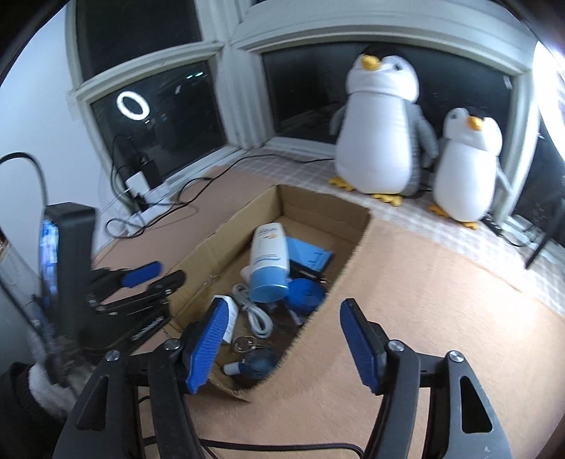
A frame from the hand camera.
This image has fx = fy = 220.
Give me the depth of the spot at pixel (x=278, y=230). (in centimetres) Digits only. 30.8
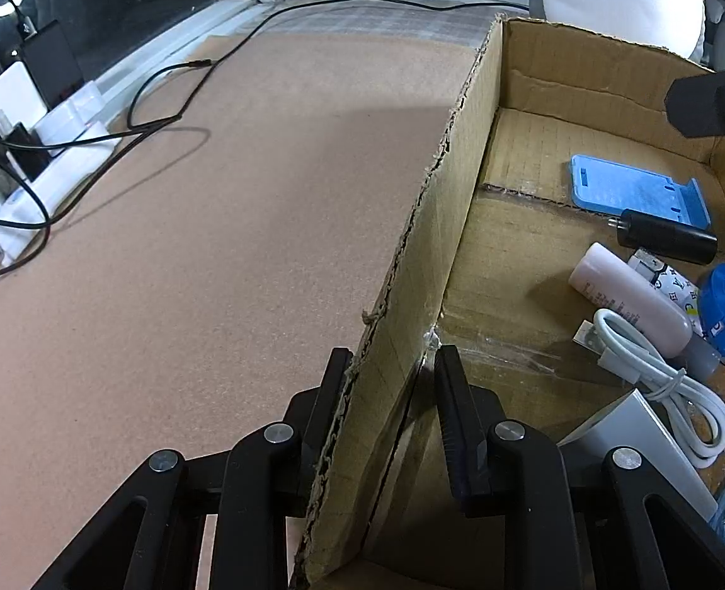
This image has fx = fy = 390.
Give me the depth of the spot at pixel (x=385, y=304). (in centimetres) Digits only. 8.0
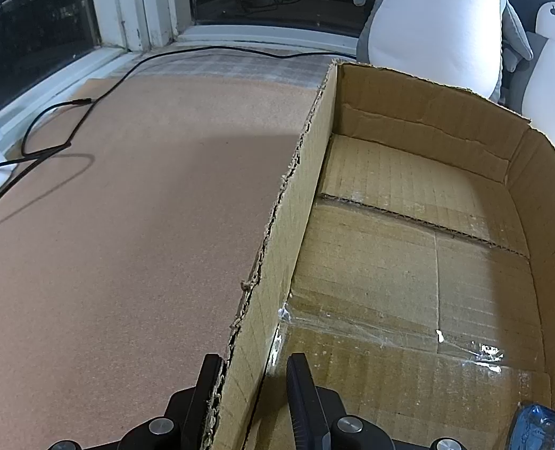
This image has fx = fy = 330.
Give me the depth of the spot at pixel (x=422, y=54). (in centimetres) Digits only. 28.9
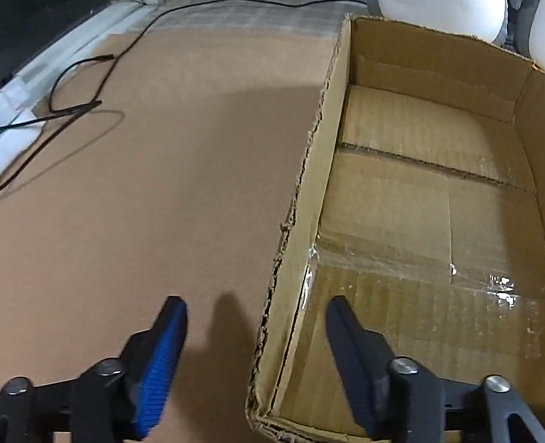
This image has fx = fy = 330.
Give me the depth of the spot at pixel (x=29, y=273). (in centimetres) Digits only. 16.7
